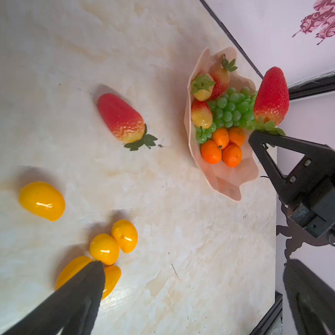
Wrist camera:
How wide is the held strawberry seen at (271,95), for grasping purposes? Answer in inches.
The true width of the held strawberry seen at (271,95) is 1.3 in.
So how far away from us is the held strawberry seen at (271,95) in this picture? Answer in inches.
Seen from the camera, the held strawberry seen at (271,95) lies at a depth of 7.7 in.
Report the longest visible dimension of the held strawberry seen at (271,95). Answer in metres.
At full length, the held strawberry seen at (271,95) measures close to 0.055 m.
